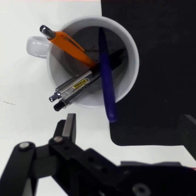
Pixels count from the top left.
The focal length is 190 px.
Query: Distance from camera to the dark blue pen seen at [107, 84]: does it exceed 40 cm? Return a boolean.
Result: False
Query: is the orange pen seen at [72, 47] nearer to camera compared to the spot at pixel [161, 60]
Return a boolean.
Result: True
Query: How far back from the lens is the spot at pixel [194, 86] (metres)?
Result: Around 0.277 m.
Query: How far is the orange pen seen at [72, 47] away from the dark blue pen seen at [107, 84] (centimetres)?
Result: Around 5.0 cm.
